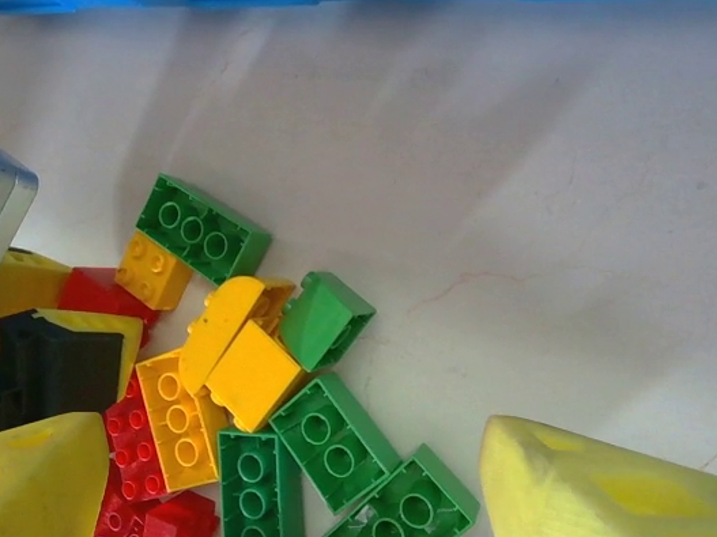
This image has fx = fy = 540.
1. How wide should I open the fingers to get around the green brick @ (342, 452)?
approx. 0.05 m
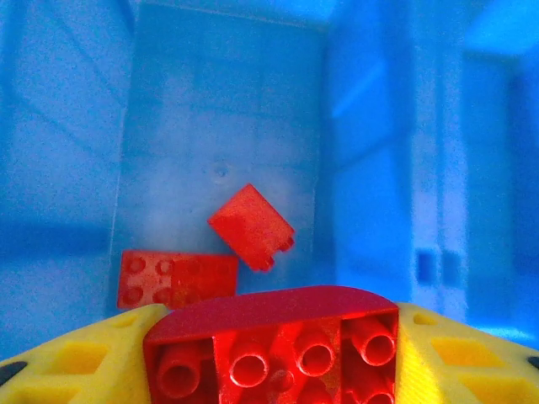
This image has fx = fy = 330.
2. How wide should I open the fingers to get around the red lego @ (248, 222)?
approx. 0.04 m
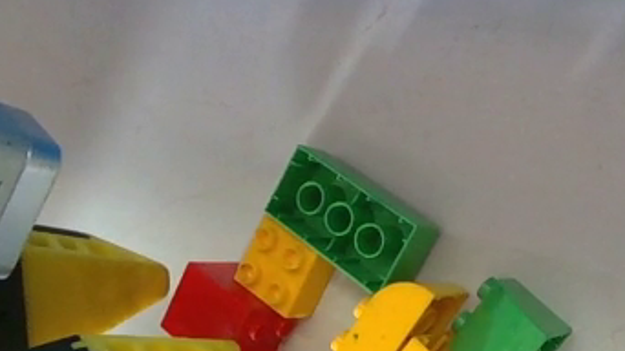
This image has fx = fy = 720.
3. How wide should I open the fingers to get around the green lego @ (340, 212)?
approx. 0.03 m
